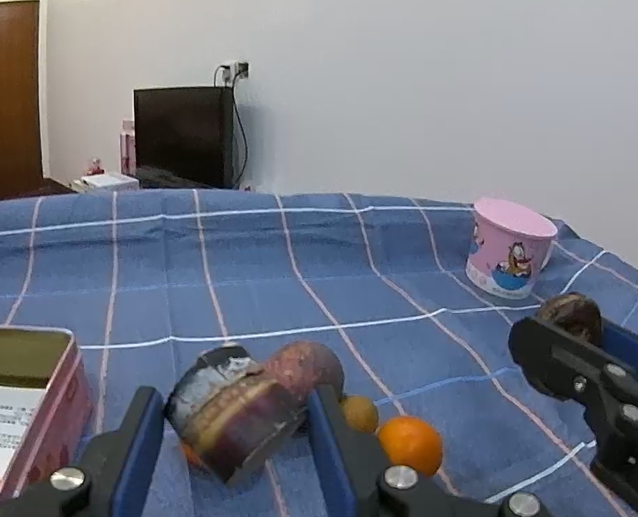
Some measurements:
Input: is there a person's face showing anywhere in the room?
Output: no, there's no person's face in view.
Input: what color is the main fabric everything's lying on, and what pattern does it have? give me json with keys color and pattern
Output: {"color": "blue", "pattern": "plaid lines in white and pinkish tones"}
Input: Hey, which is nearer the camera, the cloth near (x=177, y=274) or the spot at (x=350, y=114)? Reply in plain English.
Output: The cloth near (x=177, y=274) is the nearer one.
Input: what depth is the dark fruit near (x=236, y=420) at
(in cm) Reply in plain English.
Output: Roughly 10.2 cm.
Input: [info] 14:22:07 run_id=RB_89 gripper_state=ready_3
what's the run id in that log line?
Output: the run id is RB_89.
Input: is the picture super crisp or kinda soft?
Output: it's kinda soft, with not much fine detail.
